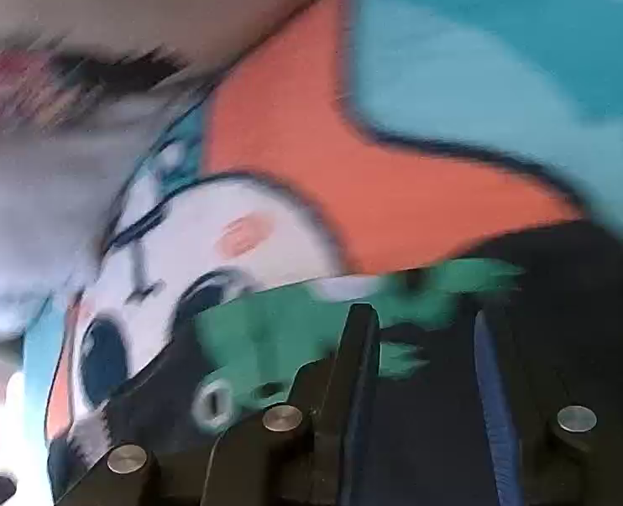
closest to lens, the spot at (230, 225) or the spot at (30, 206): spot at (230, 225)
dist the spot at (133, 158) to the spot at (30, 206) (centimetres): 10.5
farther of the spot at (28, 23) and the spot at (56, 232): spot at (56, 232)
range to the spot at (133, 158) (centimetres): 41.0
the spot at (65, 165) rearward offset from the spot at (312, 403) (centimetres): 30.1
